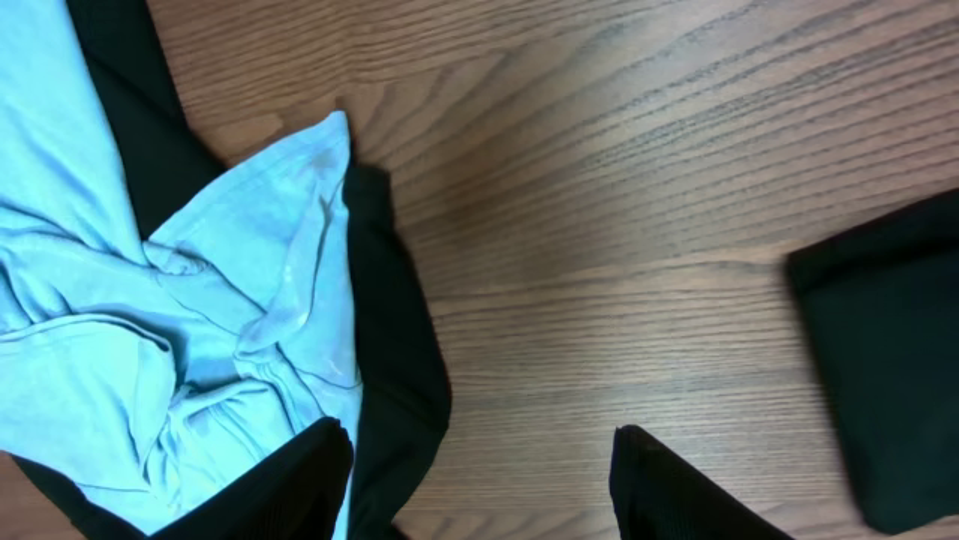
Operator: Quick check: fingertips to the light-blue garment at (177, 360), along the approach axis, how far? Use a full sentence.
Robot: Projected onto the approach axis, the distance from the fingertips to the light-blue garment at (177, 360) comes to 186 mm.
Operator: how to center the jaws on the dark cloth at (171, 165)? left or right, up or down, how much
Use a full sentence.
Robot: To point right at the dark cloth at (171, 165), I need to shift 177 mm to the left and 5 mm up.
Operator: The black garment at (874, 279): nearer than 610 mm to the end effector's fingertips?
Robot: Yes
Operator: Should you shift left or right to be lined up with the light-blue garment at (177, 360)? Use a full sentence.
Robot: The light-blue garment at (177, 360) lies to the gripper's left.
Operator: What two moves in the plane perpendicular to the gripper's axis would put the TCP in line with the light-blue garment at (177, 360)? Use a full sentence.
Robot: Aligning the claw with the light-blue garment at (177, 360) in the gripper frame takes 197 mm to the left and 119 mm down.
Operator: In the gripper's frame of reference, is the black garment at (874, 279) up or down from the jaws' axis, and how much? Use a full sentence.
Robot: For the arm to point straight at the black garment at (874, 279), its up/down shift in gripper coordinates is 38 mm down.
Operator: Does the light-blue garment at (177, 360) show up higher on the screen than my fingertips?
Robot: Yes.
